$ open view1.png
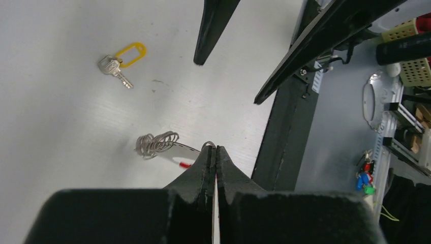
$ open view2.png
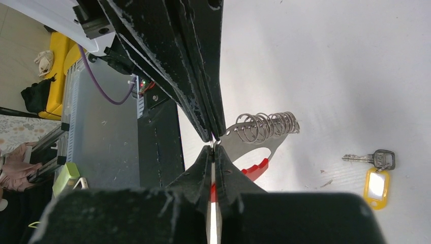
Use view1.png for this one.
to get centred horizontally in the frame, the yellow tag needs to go right.
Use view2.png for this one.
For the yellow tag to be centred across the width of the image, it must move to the left.
